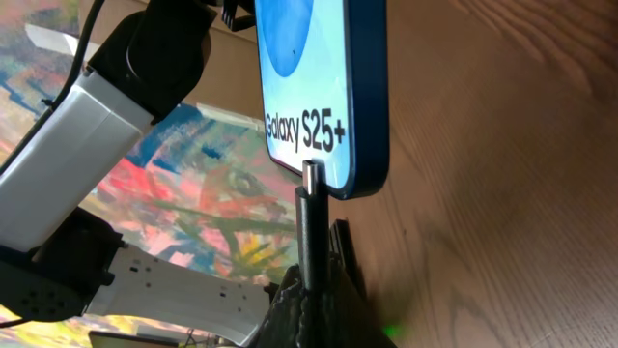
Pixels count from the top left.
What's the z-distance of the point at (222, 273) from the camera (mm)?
1380mm

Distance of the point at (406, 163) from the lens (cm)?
47.1cm

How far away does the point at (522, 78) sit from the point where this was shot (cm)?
31.8cm

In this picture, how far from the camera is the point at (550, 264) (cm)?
25.5cm

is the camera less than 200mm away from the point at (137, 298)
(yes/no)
no

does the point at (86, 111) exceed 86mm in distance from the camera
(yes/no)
yes

